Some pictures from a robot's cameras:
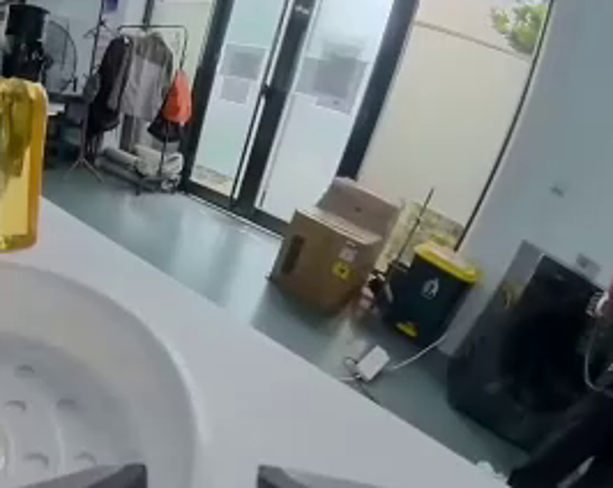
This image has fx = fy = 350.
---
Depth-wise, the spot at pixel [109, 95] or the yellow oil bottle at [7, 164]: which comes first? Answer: The yellow oil bottle at [7, 164].
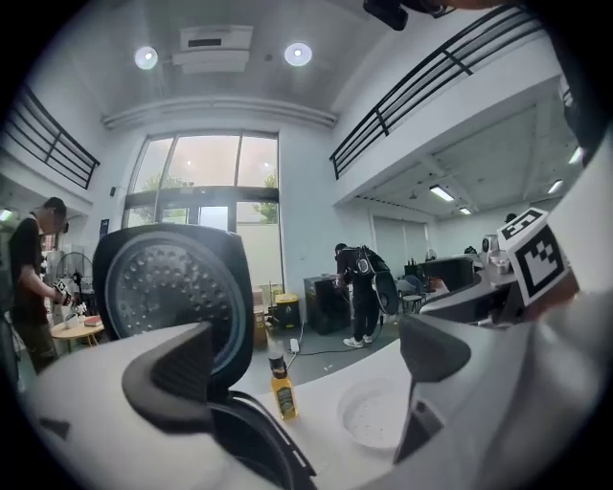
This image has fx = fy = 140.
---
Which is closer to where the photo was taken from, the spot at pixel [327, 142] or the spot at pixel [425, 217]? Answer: The spot at pixel [327, 142].
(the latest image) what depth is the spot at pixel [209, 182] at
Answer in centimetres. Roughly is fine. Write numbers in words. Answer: Two hundred forty-nine centimetres.
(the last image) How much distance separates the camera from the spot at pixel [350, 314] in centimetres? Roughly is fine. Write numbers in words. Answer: Two hundred twenty centimetres.
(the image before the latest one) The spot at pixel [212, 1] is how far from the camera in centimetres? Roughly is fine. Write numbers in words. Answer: Two hundred ninety-two centimetres.
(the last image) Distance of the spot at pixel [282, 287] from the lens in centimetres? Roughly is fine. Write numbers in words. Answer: Two hundred eighty-four centimetres.
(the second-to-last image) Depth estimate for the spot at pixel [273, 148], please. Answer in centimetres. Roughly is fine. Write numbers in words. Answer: Three hundred centimetres.
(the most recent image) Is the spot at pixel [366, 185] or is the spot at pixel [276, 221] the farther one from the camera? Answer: The spot at pixel [276, 221].
